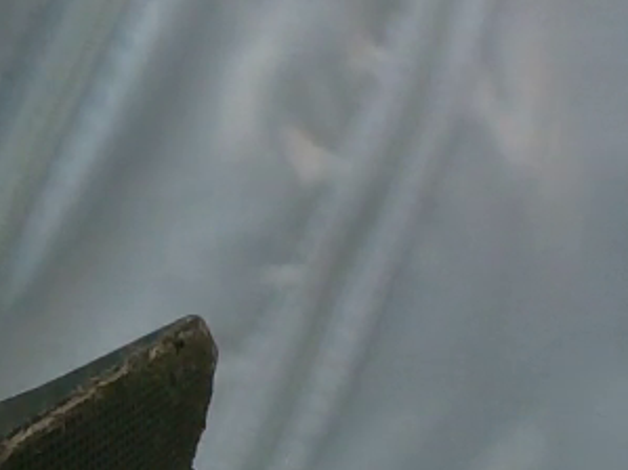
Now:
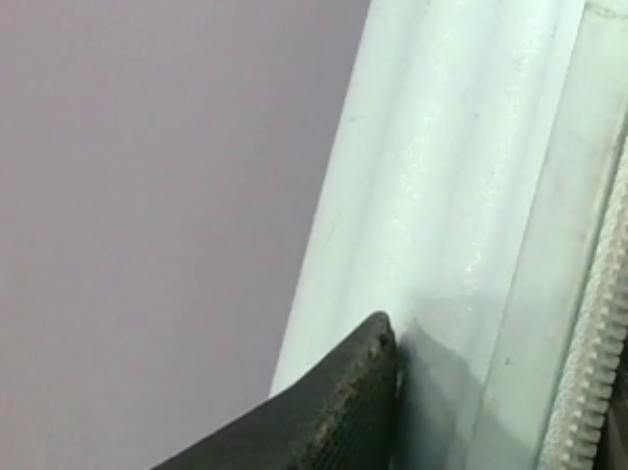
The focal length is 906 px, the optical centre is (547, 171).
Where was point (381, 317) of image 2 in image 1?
on the gripper
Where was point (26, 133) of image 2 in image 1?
out of view
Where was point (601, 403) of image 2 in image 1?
on the gripper
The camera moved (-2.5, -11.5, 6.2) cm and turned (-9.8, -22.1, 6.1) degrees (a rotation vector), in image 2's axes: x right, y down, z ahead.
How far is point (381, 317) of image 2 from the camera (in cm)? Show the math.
In image 1: it moves with the camera, so can't triangulate
Estimated depth ≈ 13.1 cm
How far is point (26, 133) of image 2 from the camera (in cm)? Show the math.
In image 1: out of view, so can't triangulate
Estimated depth ≈ 20.7 cm
